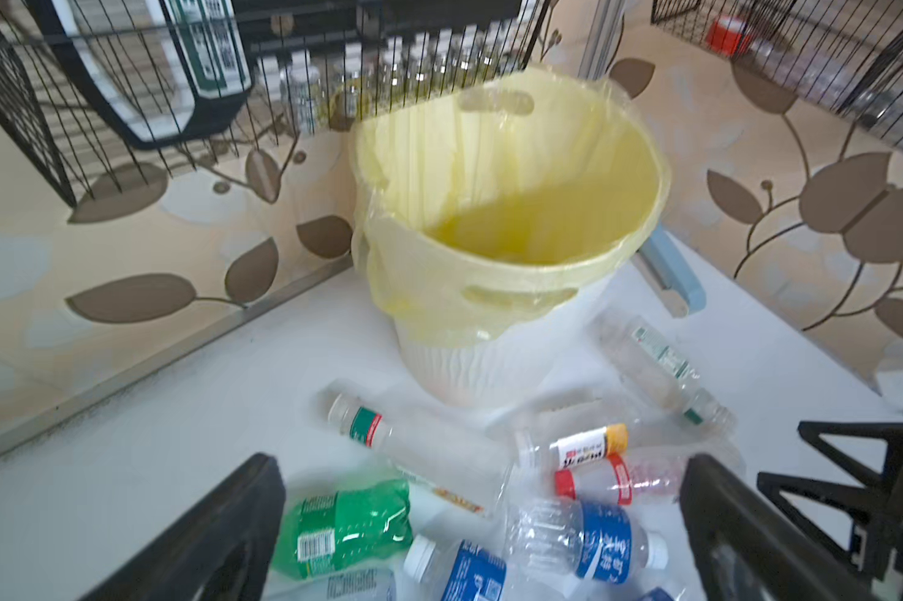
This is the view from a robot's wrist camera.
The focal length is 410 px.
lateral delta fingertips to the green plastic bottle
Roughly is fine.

13 centimetres to the left or so.

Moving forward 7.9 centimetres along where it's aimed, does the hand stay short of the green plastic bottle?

yes

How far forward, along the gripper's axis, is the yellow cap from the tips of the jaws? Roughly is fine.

The yellow cap: 26 centimetres.

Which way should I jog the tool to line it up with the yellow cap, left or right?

The yellow cap? right.

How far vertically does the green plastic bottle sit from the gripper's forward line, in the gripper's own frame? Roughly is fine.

About 29 centimetres down.

